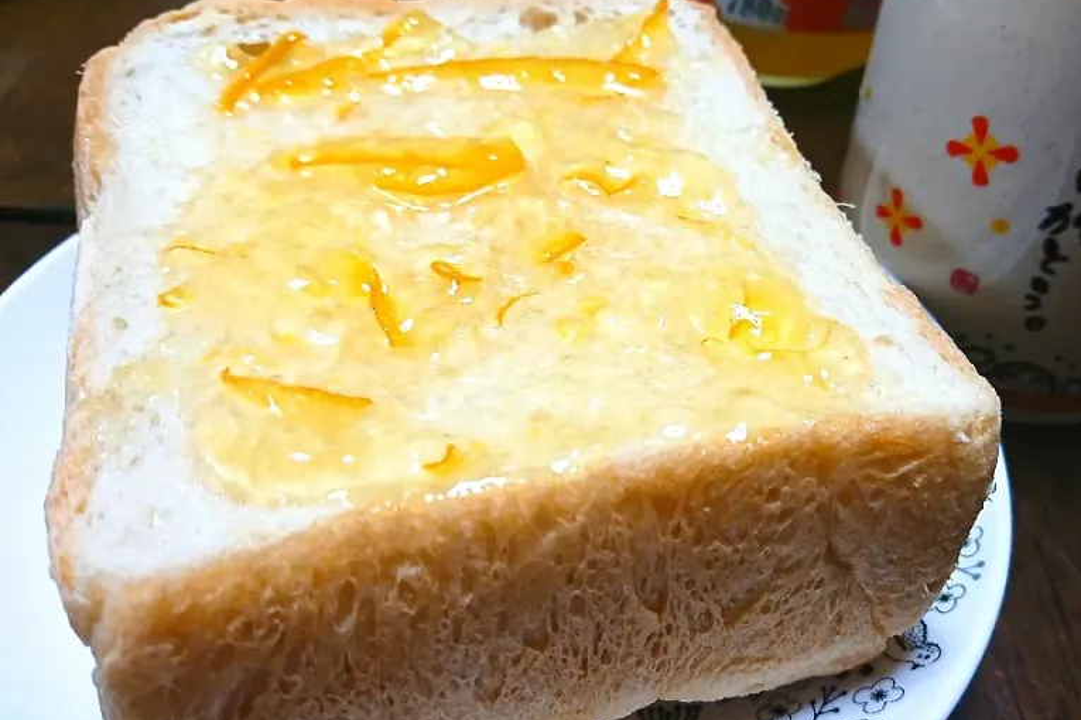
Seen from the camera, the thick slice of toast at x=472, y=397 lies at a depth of 19.4 centimetres.
